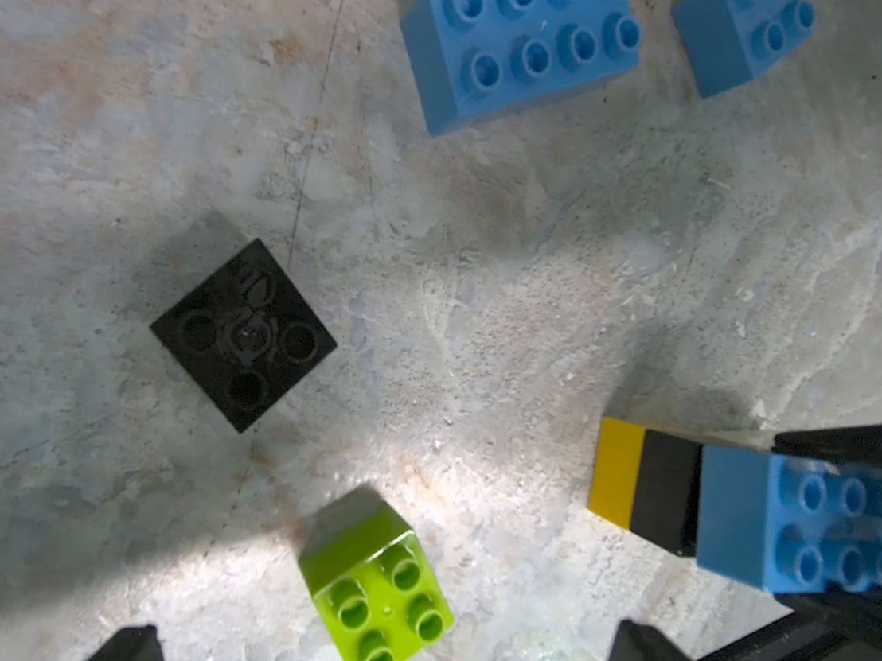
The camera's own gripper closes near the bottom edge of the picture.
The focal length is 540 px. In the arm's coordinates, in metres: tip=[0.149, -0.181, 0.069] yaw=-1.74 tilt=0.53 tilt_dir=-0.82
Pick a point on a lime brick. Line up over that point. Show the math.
Lime brick: pixel (368, 574)
Spot straight below the gripper: (310, 520)
Offset right in the image: about 0.012 m
Offset up in the image: about -0.009 m
Image right, in the arm's axes = (cos(yaw), sin(yaw)) = (cos(-1.74), sin(-1.74)) = (-0.168, -0.986)
Image up, in the arm's axes = (-sin(yaw), cos(yaw)) = (0.986, -0.168)
Move = offset right * image right + offset up * image up = 0.012 * (-0.168, -0.986) + (-0.009) * (0.986, -0.168) = (-0.011, -0.010) m
New position = tip + move = (0.149, -0.181) + (-0.011, -0.010) = (0.138, -0.191) m
Length of the move = sqrt((-0.011)^2 + (-0.010)^2) = 0.015 m
Lined up already (within 0.02 m)? 0.015 < 0.02, so yes
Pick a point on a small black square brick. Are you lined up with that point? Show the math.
Small black square brick: pixel (246, 336)
Spot straight below the gripper: (310, 520)
Offset right in the image: about -0.019 m
Offset up in the image: about 0.052 m
Image right, in the arm's axes = (cos(yaw), sin(yaw)) = (cos(-1.74), sin(-1.74)) = (-0.168, -0.986)
Image up, in the arm's axes = (-sin(yaw), cos(yaw)) = (0.986, -0.168)
Move = offset right * image right + offset up * image up = -0.019 * (-0.168, -0.986) + 0.052 * (0.986, -0.168) = (0.054, 0.010) m
New position = tip + move = (0.149, -0.181) + (0.054, 0.010) = (0.203, -0.171) m
Length of the move = sqrt(0.054^2 + 0.010^2) = 0.055 m
Lined up (within 0.02 m)? 0.055 >= 0.02, so no
